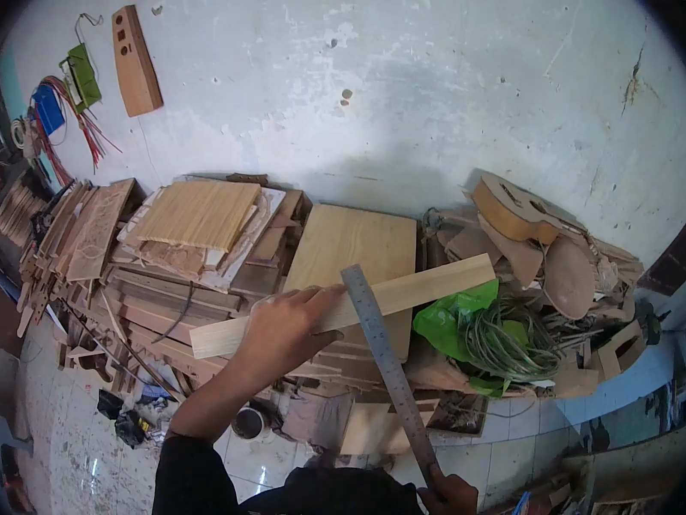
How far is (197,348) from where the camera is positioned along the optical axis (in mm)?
301

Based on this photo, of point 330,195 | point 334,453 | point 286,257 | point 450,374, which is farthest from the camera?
point 334,453

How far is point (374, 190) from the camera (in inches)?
34.68

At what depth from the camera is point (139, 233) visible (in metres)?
0.67

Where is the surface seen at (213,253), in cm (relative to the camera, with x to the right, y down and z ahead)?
(-34.6, -1.2, 64.2)

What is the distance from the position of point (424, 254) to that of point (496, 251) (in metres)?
0.25

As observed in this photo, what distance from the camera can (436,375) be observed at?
2.371 ft

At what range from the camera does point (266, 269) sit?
2.515 ft

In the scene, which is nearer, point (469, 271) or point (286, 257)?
point (469, 271)

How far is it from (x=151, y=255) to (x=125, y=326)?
0.38 metres

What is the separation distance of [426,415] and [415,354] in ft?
1.56

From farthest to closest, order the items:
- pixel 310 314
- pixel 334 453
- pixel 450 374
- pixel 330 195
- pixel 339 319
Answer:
pixel 334 453 → pixel 330 195 → pixel 450 374 → pixel 339 319 → pixel 310 314

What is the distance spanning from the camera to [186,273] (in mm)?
622

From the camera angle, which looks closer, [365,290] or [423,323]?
[365,290]

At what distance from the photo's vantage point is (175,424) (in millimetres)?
288

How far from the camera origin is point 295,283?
0.72 metres

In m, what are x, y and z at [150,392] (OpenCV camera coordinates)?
(-1.230, 0.852, 1.178)

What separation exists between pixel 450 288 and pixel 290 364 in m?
0.24

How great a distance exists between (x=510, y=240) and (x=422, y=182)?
1.118ft

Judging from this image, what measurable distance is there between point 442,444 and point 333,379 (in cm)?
90.8

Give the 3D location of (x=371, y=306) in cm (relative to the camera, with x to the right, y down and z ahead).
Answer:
(3.8, 6.4, 34.0)

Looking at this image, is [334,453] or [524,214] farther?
[334,453]

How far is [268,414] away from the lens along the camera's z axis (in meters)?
1.20
